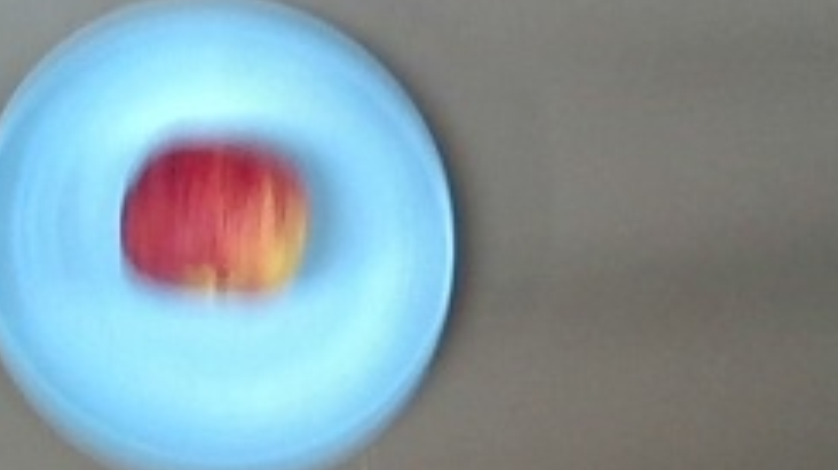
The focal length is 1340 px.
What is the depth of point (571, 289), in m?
0.577
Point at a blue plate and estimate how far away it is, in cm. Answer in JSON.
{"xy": [183, 385], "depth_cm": 57.7}
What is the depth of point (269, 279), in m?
0.508
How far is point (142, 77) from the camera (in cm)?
54.8
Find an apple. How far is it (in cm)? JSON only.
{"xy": [211, 221], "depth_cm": 48.7}
